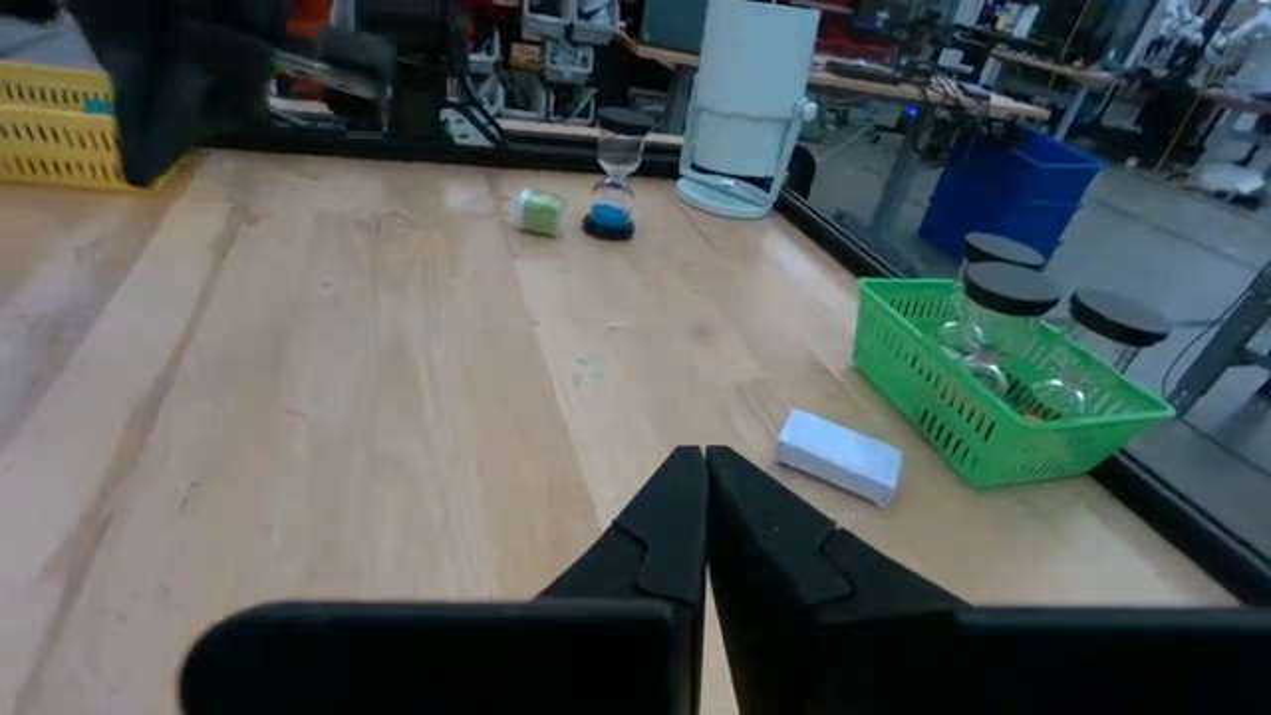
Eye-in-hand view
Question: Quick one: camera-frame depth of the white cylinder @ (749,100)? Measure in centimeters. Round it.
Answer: 59 centimeters

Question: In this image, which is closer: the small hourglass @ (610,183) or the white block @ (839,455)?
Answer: The white block

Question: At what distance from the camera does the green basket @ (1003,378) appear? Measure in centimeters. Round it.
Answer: 36 centimeters

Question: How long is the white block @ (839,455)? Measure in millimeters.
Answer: 62 millimeters

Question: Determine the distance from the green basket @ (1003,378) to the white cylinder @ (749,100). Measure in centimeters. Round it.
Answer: 35 centimeters

